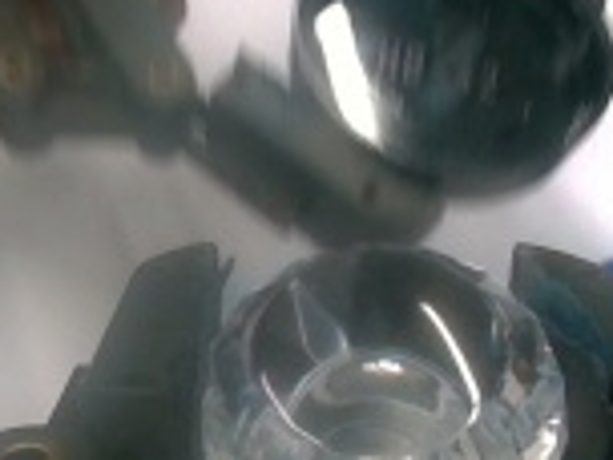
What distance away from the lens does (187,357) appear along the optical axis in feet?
0.265

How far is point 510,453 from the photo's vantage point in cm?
7.3

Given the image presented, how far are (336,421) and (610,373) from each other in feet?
0.080

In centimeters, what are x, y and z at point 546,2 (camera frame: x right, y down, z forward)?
(4.2, -4.0, 15.9)

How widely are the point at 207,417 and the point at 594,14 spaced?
11.2cm

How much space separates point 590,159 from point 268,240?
4.09 inches

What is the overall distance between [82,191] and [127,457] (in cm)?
22.5

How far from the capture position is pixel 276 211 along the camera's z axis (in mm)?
142

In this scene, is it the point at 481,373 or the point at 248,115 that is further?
the point at 248,115

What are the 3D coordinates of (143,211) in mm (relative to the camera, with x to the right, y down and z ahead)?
(-52, -5, 280)

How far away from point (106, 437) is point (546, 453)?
3.8 cm

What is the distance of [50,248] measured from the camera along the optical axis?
0.272 metres

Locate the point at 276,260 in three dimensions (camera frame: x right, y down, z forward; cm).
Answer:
(-0.9, 0.9, 25.8)

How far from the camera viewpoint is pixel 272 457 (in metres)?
0.075

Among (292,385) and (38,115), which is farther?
(38,115)

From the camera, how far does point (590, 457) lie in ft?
0.264

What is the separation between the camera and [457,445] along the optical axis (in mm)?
72

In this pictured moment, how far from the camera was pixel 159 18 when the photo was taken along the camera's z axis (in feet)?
0.471

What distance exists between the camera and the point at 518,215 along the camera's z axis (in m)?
0.262
